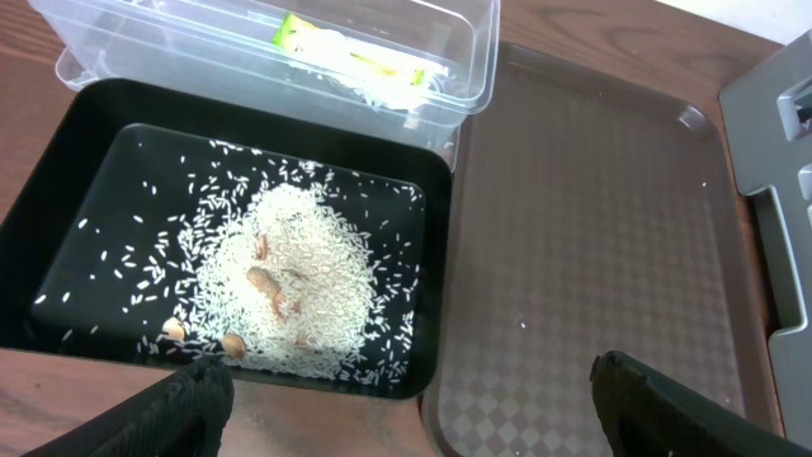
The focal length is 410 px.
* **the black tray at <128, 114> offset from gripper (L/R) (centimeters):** left: 21.4
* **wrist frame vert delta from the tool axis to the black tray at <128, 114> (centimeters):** up: 1.4
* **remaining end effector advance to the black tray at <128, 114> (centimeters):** 24.7
